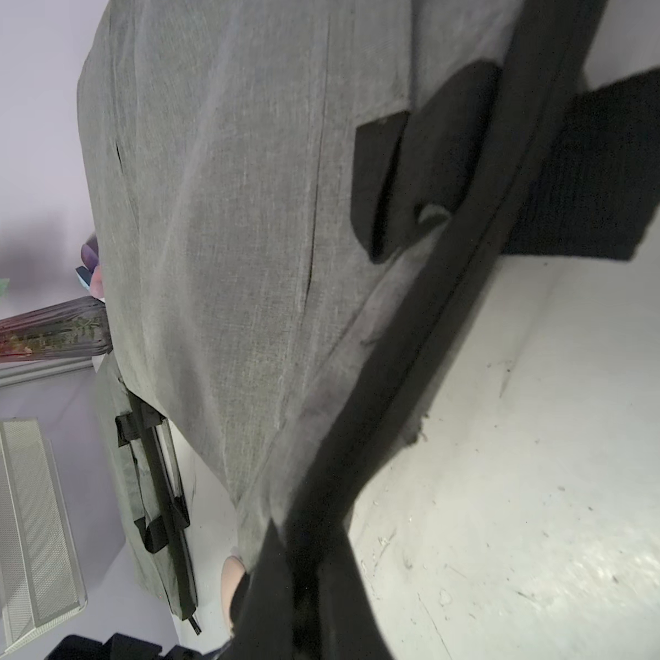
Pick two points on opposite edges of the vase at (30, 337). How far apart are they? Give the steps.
Physical span ≈ 7.5 cm
Edge pixels: (26, 313), (35, 360)
Span in the image = √((35 − 26)² + (360 − 313)²) = 48 px
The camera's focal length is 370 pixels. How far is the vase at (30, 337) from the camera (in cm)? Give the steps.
Depth = focal length × physical span / span in the image = 370 × 7.5 / 48 = 57.8 cm
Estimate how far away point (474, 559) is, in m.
0.179
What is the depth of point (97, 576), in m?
0.729
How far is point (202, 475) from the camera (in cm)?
43.9
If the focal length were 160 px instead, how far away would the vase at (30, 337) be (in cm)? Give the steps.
Depth = focal length × physical span / span in the image = 160 × 7.5 / 48 = 25.0 cm
